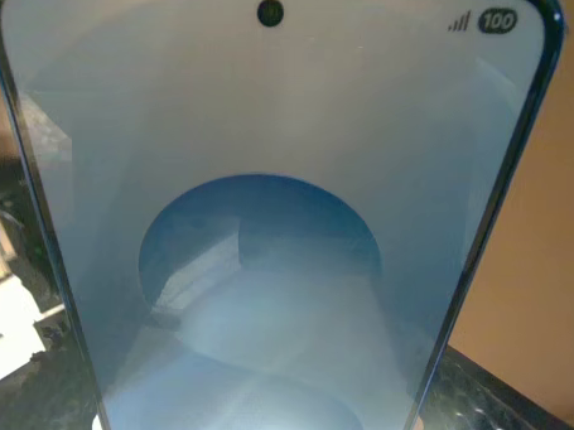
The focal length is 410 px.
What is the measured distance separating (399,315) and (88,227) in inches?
2.23

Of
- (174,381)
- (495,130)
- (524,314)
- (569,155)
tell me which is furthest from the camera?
(524,314)

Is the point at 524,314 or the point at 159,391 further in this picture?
the point at 524,314

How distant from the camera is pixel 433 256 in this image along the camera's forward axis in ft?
0.229

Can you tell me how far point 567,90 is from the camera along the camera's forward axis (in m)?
0.710

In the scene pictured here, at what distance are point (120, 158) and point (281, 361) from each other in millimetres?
49

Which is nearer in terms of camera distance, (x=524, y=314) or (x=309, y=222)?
(x=309, y=222)

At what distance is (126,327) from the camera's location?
0.076 meters

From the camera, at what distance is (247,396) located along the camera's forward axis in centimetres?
8.6

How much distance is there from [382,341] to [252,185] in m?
0.040

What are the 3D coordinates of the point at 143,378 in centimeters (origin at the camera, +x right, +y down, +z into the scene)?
(-3.0, 3.4, 8.3)

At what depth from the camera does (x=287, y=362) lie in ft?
0.268

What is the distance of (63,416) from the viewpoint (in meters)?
0.078

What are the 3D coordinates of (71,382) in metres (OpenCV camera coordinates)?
(-0.043, 0.034, 0.079)

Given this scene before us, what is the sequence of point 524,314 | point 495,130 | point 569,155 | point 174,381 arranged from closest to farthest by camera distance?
1. point 495,130
2. point 174,381
3. point 569,155
4. point 524,314

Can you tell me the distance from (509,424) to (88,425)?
0.275ft

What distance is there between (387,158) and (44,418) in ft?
0.247

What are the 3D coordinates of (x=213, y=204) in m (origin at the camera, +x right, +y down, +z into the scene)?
(-0.012, -0.002, 0.065)

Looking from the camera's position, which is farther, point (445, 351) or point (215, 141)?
point (445, 351)

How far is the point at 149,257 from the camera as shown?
6.9cm

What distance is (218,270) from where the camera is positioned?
2.77 inches

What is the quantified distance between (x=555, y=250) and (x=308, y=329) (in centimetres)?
81.5

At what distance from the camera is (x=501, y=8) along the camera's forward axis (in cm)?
5.2
